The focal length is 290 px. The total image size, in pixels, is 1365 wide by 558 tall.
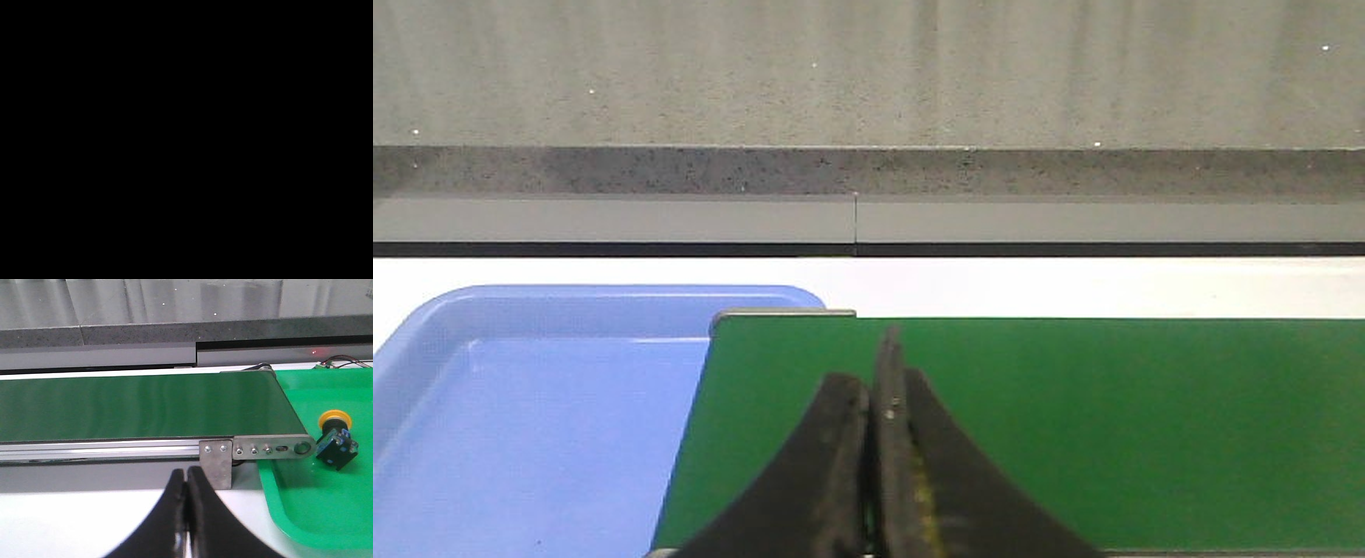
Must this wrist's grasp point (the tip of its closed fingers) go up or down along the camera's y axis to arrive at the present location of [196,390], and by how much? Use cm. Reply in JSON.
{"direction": "up", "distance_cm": 5.9}

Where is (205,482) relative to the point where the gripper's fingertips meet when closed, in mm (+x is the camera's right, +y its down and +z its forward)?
(4, -7, -18)

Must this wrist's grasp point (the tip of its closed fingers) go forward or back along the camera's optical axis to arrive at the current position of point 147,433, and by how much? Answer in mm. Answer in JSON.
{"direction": "forward", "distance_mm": 182}

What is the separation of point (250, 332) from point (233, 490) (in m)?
0.336

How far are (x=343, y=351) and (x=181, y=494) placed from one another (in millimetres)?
612

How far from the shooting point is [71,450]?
0.984 feet

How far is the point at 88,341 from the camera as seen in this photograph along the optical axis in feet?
1.829

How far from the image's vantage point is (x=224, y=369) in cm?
57.8

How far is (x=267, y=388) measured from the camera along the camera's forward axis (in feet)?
1.208

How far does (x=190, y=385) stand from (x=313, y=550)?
9.11 inches

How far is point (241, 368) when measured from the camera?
1.905 feet

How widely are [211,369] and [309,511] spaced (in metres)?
0.360

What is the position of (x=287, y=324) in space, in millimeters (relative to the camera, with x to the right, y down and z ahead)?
(190, -163, 537)

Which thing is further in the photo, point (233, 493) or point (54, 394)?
point (54, 394)

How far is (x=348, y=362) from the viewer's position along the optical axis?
1.890 feet

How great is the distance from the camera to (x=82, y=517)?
298mm

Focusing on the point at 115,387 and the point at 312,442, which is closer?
the point at 312,442

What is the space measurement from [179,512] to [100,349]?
0.551 m

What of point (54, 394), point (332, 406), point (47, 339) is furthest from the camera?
point (47, 339)

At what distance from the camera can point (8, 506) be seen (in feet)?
1.031

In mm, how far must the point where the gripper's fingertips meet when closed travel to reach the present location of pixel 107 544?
196

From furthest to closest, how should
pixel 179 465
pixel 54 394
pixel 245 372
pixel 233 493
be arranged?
pixel 245 372, pixel 54 394, pixel 179 465, pixel 233 493

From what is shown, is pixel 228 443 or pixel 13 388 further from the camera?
pixel 13 388

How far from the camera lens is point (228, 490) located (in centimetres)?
32.2

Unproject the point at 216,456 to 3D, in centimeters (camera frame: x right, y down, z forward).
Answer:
(3.3, 4.6, 29.6)

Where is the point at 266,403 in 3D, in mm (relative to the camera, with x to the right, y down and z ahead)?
(97, -10, 339)

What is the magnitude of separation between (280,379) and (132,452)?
0.305 m
